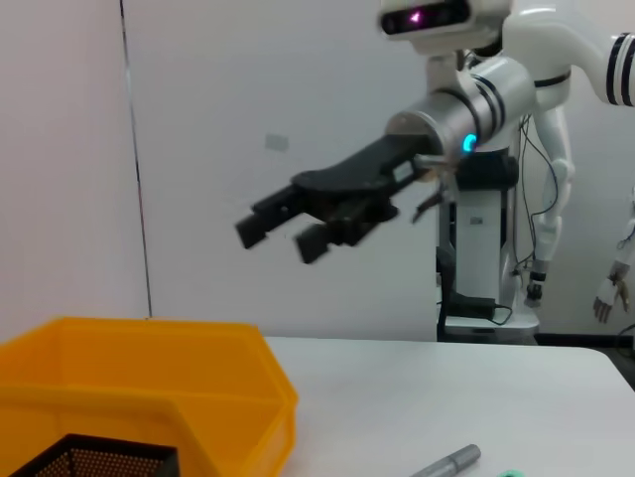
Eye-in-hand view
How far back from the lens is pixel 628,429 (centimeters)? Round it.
55
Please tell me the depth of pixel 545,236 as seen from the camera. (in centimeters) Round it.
220
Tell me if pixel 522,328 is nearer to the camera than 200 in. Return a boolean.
true
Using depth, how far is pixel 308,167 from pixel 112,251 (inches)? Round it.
11
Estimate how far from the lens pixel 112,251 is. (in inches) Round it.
30
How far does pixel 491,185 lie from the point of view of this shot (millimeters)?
2328
